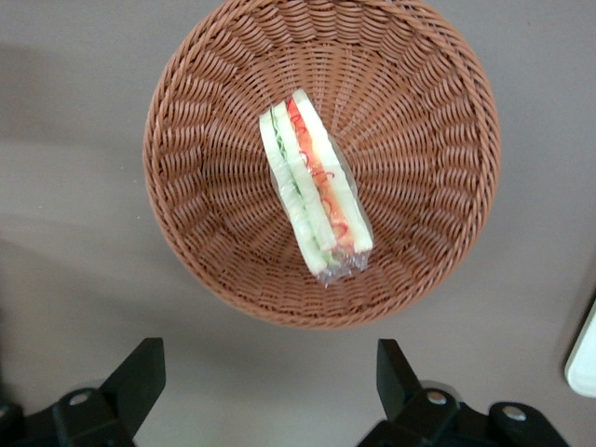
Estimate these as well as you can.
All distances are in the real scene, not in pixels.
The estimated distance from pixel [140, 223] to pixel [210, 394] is 9.1 inches.
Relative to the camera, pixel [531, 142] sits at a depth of 13.2 inches.
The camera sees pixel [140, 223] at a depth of 14.8 inches.
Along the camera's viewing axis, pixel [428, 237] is 13.1 inches out.
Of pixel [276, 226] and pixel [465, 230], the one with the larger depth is pixel [276, 226].
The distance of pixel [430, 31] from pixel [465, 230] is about 6.2 inches.
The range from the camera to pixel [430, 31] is 10.0 inches.
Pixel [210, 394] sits 17.7 inches from the camera.
